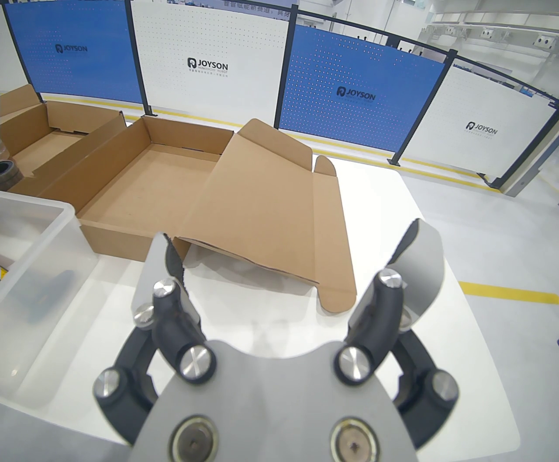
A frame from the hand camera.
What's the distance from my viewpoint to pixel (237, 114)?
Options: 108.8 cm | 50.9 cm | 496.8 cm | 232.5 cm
232.5 cm
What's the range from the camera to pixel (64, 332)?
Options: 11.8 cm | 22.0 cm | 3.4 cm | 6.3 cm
22.0 cm
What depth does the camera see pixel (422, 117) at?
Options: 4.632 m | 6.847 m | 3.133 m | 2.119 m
2.119 m
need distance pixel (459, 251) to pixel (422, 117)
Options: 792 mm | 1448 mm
1448 mm
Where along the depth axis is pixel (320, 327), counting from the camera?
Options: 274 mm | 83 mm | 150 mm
274 mm
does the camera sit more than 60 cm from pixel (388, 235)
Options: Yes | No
No
